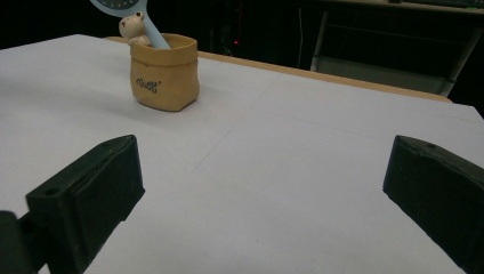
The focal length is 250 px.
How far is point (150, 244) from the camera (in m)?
0.160
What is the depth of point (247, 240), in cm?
16.6
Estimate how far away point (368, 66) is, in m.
1.530
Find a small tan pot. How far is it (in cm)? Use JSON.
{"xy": [166, 87], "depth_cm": 28.4}
